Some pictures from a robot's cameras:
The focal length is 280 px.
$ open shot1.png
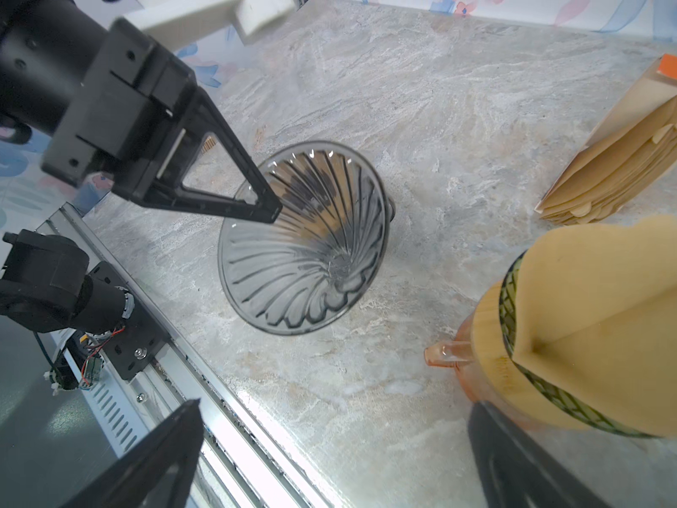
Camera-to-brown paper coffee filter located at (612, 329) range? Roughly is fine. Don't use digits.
Seventeen centimetres.
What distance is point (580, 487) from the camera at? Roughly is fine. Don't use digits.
Six centimetres.
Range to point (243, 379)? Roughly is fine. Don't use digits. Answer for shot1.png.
Thirty-three centimetres.
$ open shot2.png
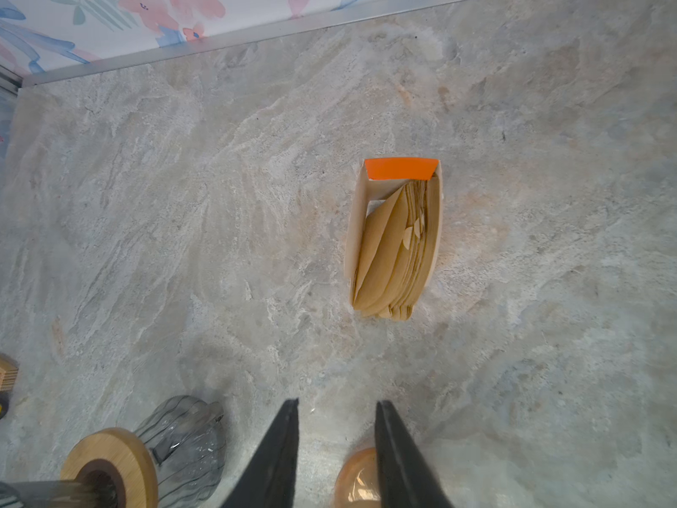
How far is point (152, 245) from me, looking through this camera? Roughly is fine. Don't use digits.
Forty centimetres.
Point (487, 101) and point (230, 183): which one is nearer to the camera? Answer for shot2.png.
Point (487, 101).
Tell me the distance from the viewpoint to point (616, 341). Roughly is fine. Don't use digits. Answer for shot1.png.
Sixteen centimetres.
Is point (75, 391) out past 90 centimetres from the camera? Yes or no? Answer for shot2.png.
No.
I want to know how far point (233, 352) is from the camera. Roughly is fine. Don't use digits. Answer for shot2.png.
Thirty-five centimetres.
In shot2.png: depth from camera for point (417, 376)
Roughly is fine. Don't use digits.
Twenty-nine centimetres.
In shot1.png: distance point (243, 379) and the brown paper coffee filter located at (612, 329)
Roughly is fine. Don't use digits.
Thirty-three centimetres.
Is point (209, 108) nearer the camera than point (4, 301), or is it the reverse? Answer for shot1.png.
Point (209, 108).
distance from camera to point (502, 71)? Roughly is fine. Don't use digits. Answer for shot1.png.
Forty-six centimetres.
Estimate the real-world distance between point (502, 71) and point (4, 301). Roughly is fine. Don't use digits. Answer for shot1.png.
Seventy centimetres.
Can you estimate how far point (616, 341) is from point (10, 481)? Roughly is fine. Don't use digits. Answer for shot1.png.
Sixty-one centimetres.
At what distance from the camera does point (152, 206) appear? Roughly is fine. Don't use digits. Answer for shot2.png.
Forty-one centimetres.
